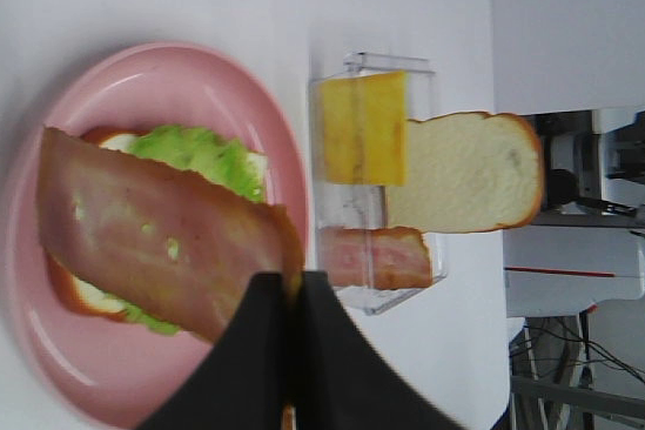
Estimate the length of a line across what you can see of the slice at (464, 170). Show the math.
True span ≈ 10.1 cm
Edges: (464, 113), (464, 232)
Span in the image = 232 - 113 = 119 px
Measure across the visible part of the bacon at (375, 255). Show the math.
True span ≈ 4.3 cm
Edges: (375, 229), (375, 287)
Span in the image = 287 - 229 = 58 px
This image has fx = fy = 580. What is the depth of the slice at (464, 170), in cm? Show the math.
Distance from the camera = focal length · true span / span in the image = 580 · 10.1 / 119 = 49.2 cm
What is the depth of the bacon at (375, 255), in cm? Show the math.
Distance from the camera = focal length · true span / span in the image = 580 · 4.3 / 58 = 43.0 cm
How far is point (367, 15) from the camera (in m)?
0.532
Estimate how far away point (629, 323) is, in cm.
308.9
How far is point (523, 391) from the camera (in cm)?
263.3
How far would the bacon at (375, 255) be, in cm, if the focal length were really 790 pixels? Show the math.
Distance from the camera = focal length · true span / span in the image = 790 · 4.3 / 58 = 58.6 cm
